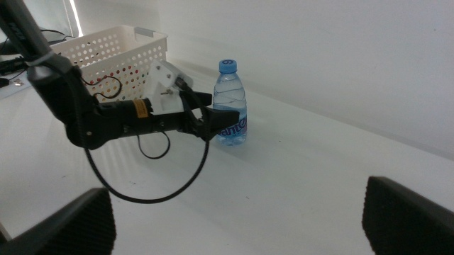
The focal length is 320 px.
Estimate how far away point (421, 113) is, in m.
0.63
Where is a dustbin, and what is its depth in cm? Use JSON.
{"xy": [107, 45], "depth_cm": 85.9}
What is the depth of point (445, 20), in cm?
53.7
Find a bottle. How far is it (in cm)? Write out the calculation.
Location: (230, 105)
Opposite edges: (229, 59), (229, 145)
Span in the image = 145 - 59 = 86 px
True span ≈ 16.7 cm
Depth = focal length · true span / span in the image = 320 · 16.7 / 86 = 62.1 cm
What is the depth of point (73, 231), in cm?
9.6
